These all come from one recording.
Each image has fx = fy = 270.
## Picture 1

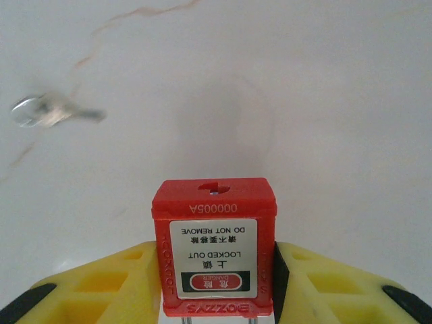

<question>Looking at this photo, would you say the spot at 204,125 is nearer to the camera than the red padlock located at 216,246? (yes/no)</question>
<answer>no</answer>
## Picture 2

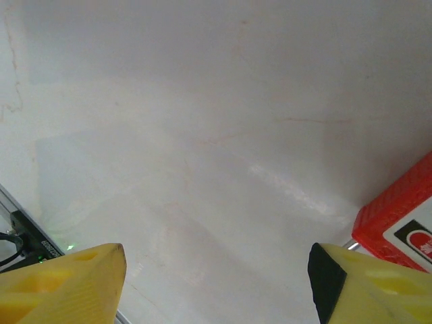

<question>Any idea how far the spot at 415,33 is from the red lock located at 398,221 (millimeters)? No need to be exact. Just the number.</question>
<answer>60</answer>
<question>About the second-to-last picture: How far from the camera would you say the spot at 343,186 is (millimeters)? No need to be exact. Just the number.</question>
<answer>150</answer>
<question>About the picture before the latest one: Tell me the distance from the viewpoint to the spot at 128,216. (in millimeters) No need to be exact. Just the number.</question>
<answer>152</answer>
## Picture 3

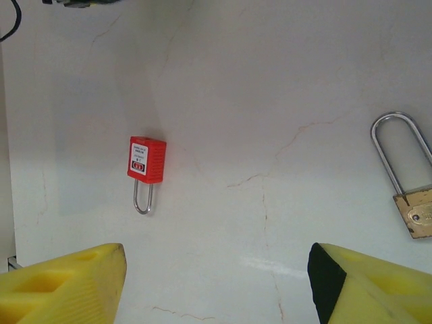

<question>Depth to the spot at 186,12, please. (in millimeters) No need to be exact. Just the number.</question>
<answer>258</answer>
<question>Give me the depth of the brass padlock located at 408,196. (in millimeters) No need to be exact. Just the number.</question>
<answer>149</answer>
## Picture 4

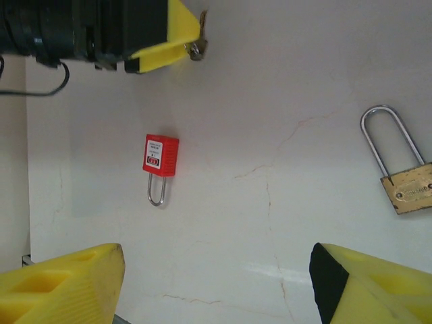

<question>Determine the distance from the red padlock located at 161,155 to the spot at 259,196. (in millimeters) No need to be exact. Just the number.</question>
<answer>123</answer>
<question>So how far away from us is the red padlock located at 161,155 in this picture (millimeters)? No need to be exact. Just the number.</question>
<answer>303</answer>
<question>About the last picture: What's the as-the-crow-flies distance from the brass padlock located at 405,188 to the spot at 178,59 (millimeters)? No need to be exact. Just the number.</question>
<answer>253</answer>
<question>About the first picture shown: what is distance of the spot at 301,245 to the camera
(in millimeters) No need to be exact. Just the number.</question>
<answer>157</answer>
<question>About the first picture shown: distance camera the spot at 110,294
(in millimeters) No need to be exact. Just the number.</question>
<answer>61</answer>
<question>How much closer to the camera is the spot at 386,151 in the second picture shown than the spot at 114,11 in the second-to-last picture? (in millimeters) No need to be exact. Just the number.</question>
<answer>235</answer>
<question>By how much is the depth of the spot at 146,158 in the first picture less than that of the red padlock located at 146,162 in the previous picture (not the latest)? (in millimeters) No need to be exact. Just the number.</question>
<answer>131</answer>
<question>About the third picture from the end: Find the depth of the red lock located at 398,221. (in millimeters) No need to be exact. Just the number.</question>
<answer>83</answer>
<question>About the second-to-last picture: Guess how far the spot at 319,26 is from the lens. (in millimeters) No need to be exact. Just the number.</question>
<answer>184</answer>
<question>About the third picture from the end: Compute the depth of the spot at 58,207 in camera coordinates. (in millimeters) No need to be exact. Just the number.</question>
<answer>282</answer>
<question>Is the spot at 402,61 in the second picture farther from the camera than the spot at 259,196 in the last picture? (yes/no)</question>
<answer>no</answer>
